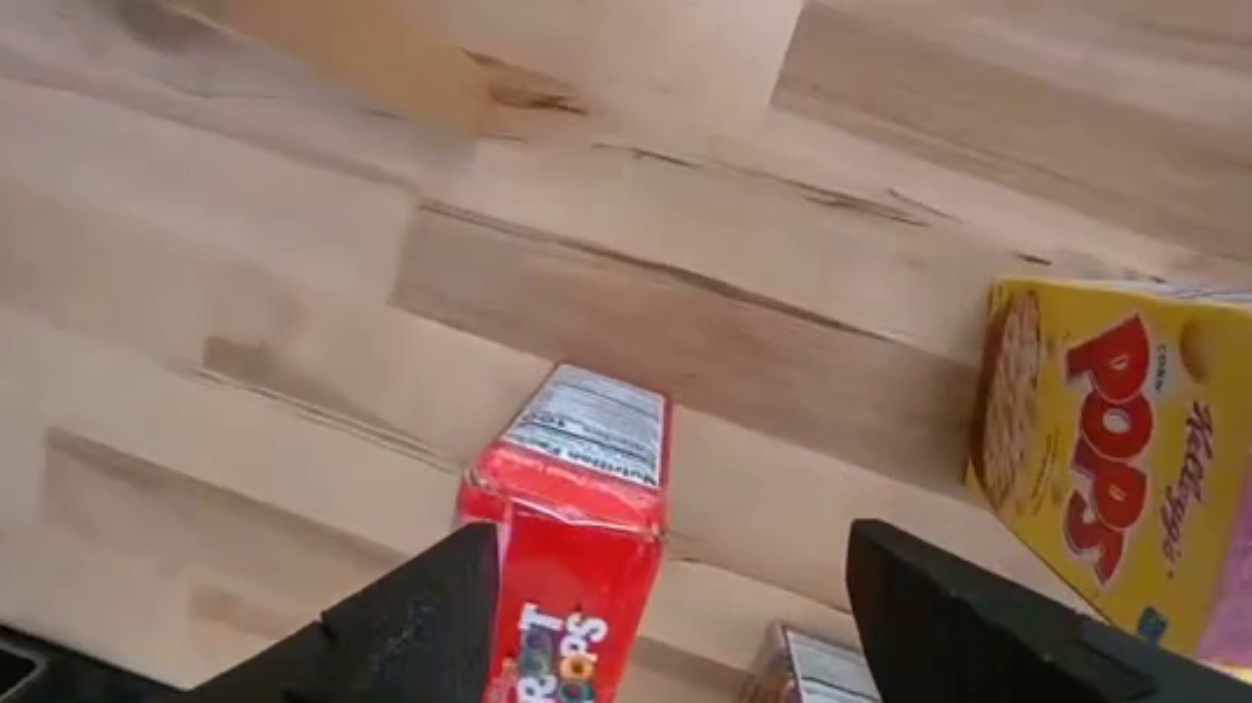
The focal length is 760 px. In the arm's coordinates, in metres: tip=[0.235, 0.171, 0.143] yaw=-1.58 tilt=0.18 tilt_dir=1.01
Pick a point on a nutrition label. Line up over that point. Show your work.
Nutrition label: pixel (587, 421)
Spot straight below the gripper: (708, 358)
Error right in the image: about -0.028 m
Error up in the image: about -0.003 m
Image right, in the arm's axes = (cos(yaw), sin(yaw)) = (cos(-1.58), sin(-1.58)) = (-0.009, -1.000)
Image up, in the arm's axes = (-sin(yaw), cos(yaw)) = (1.000, -0.009)
Move = error right * image right + error up * image up = -0.028 * (-0.009, -1.000) + (-0.003) * (1.000, -0.009) = (-0.003, 0.028) m
Goal = tip + move = (0.235, 0.171) + (-0.003, 0.028) = (0.232, 0.199) m
Length of the move = sqrt((-0.003)^2 + 0.028^2) = 0.028 m
Lined up to begin with (within 0.02 m)? 0.028 >= 0.02, so no
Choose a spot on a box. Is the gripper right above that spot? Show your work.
Box: pixel (1159, 412)
Spot straight below the gripper: (708, 358)
Error right in the image: about 0.096 m
Error up in the image: about 0.007 m (measured parallel to the ground, though from here the point appears below the landing spot)
Image right, in the arm's axes = (cos(yaw), sin(yaw)) = (cos(-1.58), sin(-1.58)) = (-0.009, -1.000)
Image up, in the arm's axes = (-sin(yaw), cos(yaw)) = (1.000, -0.009)
Move = error right * image right + error up * image up = 0.096 * (-0.009, -1.000) + 0.007 * (1.000, -0.009) = (0.006, -0.096) m
Goal = tip + move = (0.235, 0.171) + (0.006, -0.096) = (0.241, 0.075) m
Length of the move = sqrt(0.006^2 + (-0.096)^2) = 0.096 m
Lined up (within 0.02 m)? 0.096 >= 0.02, so no
